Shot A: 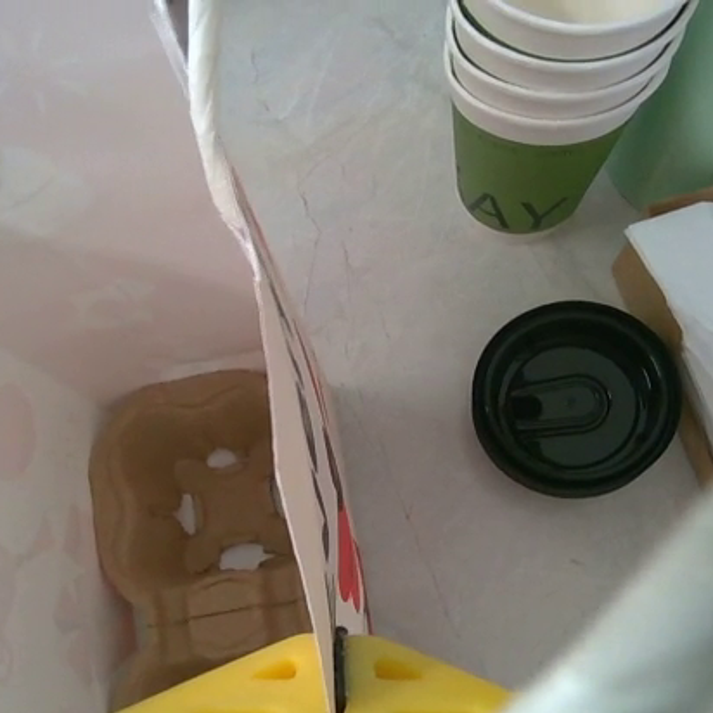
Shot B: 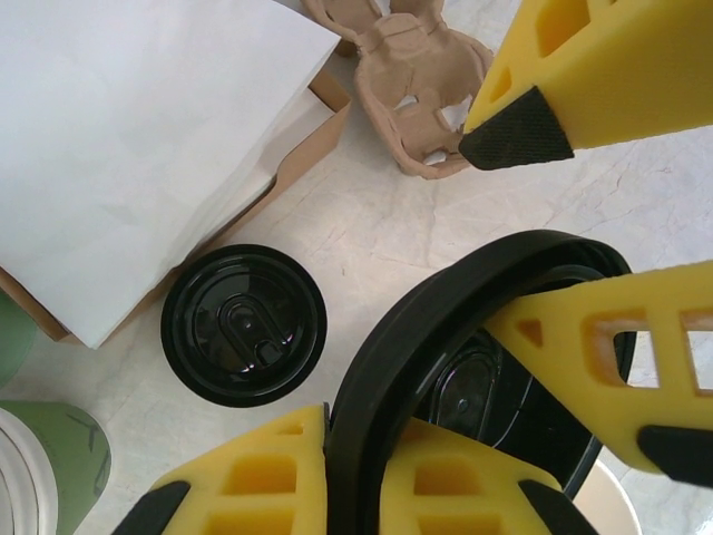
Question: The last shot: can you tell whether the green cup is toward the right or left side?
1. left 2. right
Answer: 1. left

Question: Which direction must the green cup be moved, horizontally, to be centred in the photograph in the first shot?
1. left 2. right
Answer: 1. left

